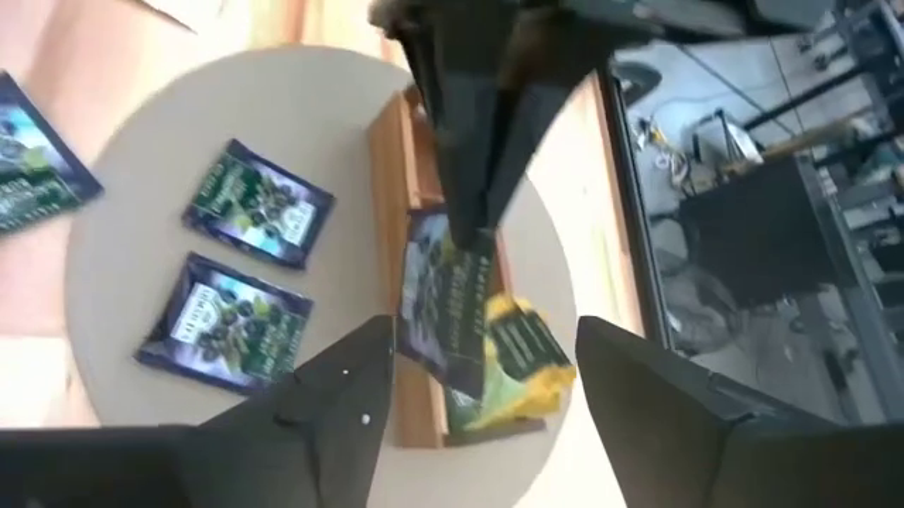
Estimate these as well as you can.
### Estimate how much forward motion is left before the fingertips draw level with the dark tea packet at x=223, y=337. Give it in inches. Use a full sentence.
Along the tool axis, the dark tea packet at x=223, y=337 sits beyond the tool tip by 5 in.

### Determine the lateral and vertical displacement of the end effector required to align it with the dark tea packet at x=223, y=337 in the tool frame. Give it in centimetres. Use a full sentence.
The in-plane displacement from the gripper axis to the dark tea packet at x=223, y=337 amounts to 14 cm to the left and 8 cm down.

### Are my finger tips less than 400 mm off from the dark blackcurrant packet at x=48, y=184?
yes

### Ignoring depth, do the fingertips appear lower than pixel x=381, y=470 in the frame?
No.

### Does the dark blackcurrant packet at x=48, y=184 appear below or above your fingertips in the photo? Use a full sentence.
The dark blackcurrant packet at x=48, y=184 appears above the fingertips in the photo.

